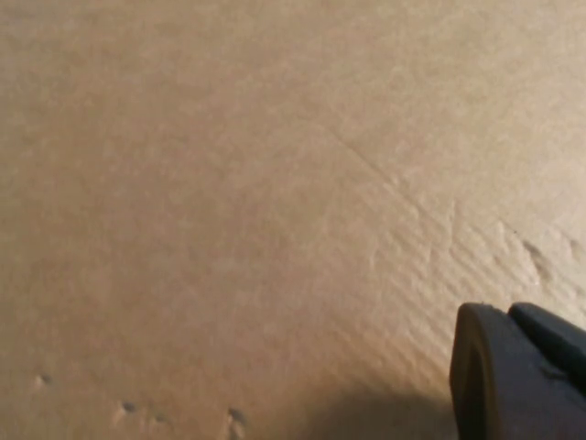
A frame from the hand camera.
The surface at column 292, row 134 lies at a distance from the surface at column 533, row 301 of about 2.7 inches.
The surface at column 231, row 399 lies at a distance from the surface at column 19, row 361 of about 1.5 inches.
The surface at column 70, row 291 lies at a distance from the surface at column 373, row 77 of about 3.9 inches.
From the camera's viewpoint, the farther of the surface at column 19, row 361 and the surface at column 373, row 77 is the surface at column 373, row 77.
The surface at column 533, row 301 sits 5.1 inches from the camera.
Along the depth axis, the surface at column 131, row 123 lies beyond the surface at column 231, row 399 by 1.1 inches.
